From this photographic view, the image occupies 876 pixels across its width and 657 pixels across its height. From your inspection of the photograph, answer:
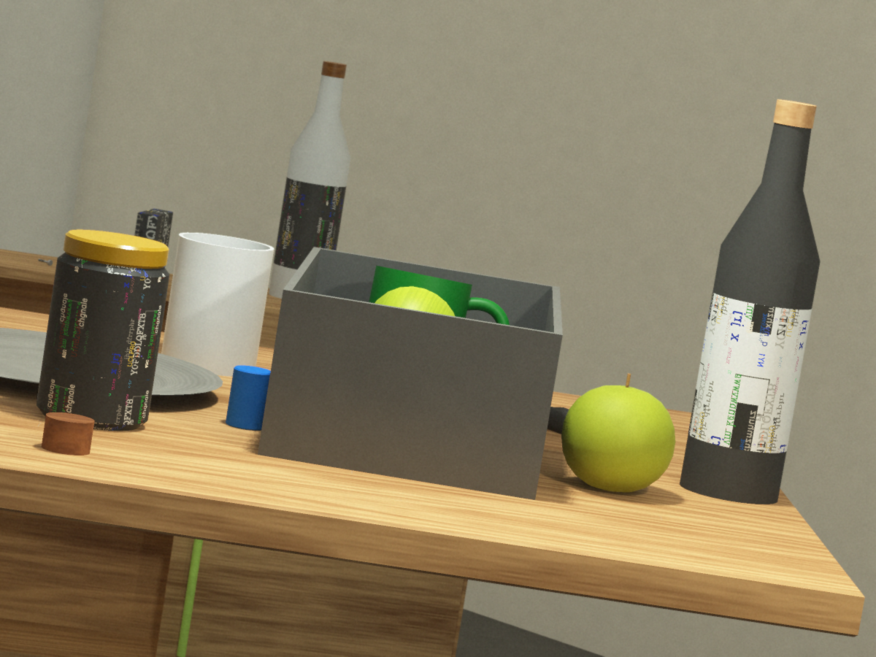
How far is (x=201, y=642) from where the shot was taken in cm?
381.1

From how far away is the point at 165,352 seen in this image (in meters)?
2.525

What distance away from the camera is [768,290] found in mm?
2283

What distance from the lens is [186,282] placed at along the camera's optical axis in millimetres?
2505

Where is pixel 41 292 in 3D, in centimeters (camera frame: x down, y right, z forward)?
(-4.6, -50.6, 390.8)

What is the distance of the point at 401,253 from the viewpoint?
223.84 inches

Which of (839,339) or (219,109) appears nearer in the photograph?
(839,339)

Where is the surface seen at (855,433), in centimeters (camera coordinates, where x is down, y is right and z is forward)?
(17.3, 69.2, 507.8)

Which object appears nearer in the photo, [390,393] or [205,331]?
[390,393]

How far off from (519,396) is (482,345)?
0.145ft

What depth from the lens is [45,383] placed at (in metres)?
2.187

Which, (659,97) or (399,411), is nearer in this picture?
(399,411)

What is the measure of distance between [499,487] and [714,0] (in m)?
3.174

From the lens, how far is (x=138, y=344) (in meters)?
2.176

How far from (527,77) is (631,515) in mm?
3373

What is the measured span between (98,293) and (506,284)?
418mm

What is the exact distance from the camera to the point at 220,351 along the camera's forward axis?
8.217ft

